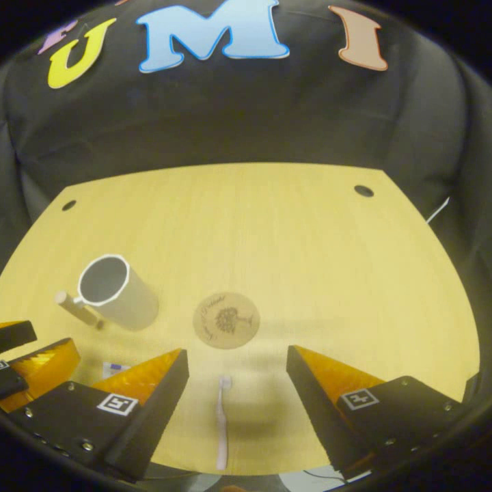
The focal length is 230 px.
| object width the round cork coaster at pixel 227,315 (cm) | 8 |
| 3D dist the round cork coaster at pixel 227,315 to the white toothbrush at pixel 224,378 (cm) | 9 |
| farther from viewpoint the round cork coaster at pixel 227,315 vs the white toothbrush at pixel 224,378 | round cork coaster |
